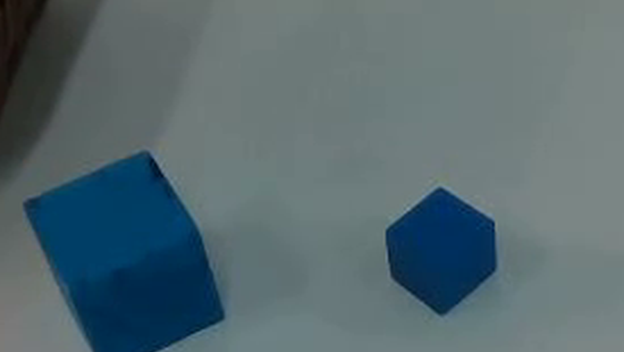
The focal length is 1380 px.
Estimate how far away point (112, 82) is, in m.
0.610
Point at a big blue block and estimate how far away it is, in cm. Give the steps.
Location: (123, 260)
Edges: (89, 174), (169, 344)
Size in pixels = sqrt((169 - 89)**2 + (344 - 174)**2) = 188 px
Actual size ~ 6.8 cm
Distance from the camera = focal length * actual size / size in pixels = 1380 * 6.8 / 188 = 49.9 cm
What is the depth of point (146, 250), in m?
0.472
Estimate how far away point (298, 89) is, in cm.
59.7
